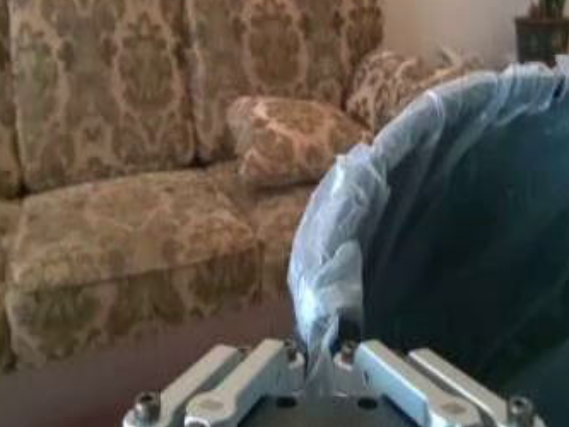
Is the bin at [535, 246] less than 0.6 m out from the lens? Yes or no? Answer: yes
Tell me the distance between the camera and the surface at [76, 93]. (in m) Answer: I'd say 1.69 m.
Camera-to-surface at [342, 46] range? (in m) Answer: It's 1.97 m away.
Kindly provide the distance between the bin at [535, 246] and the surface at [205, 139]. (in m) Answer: About 1.61 m apart.
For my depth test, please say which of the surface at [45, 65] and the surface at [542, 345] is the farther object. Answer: That would be the surface at [45, 65].
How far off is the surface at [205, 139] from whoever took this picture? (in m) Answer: It's roughly 1.84 m from the lens.
